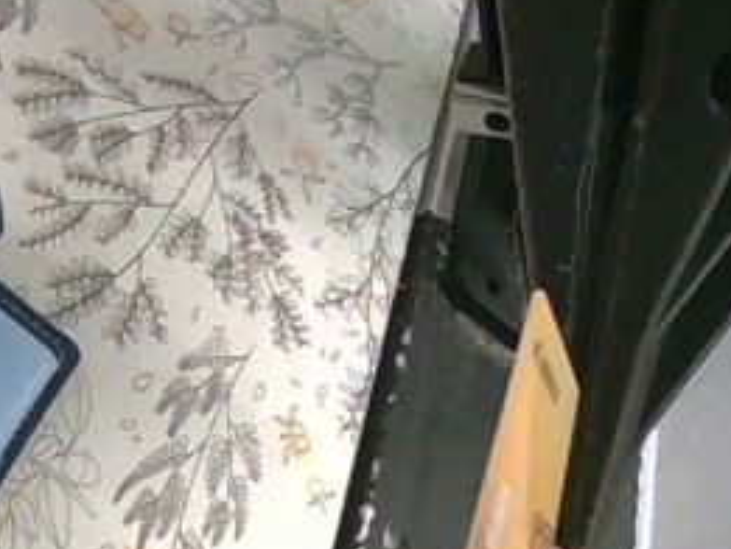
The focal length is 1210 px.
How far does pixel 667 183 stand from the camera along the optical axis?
180 millimetres

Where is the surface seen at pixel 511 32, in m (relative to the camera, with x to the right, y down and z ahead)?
(0.022, -0.036, 0.186)

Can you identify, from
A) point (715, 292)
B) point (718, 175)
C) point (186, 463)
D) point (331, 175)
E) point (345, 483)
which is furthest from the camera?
point (331, 175)

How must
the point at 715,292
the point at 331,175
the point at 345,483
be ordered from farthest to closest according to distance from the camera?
the point at 331,175 > the point at 345,483 > the point at 715,292

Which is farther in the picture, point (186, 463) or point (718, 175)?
point (186, 463)

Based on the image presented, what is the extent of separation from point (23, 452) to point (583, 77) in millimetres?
165

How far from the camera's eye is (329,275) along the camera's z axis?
379 millimetres

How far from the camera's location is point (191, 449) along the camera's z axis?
12.39 inches

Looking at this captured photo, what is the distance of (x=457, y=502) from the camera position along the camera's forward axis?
1.213 ft

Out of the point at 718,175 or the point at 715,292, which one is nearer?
the point at 718,175

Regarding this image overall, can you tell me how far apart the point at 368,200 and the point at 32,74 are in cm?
11.8

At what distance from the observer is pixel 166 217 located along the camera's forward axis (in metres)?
0.34

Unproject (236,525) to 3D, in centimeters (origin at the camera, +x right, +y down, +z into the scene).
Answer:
(-3.3, 6.6, 31.4)

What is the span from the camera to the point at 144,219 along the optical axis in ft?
1.11

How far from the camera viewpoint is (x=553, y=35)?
0.600 ft

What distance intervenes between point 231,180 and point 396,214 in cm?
7.0

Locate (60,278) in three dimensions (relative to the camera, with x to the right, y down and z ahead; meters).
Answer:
(-0.075, 0.002, 0.311)

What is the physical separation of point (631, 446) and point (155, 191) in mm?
185

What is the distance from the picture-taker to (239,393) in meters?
0.33

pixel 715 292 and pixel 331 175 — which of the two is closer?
pixel 715 292

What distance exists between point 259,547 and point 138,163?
111 millimetres

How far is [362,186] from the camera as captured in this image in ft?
1.34

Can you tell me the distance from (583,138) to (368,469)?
0.620ft
